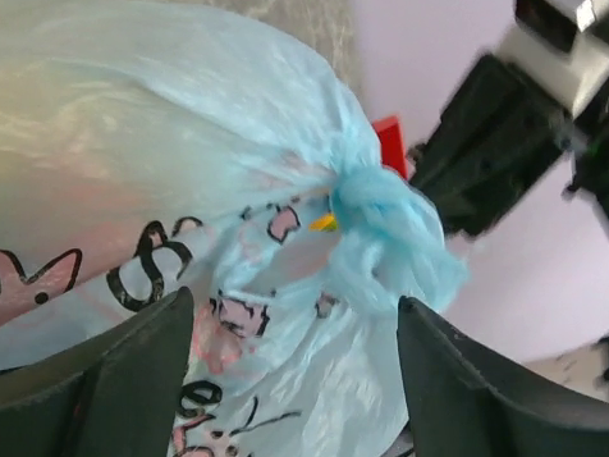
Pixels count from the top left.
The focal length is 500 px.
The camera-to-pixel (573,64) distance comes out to 262mm.
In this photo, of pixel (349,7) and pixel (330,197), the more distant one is pixel (349,7).
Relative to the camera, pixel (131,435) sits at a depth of 100mm.
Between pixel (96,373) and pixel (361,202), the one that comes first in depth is pixel (96,373).
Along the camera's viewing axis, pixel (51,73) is 179mm out.
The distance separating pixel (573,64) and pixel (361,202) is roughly 140mm.
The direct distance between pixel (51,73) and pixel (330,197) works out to 129mm.
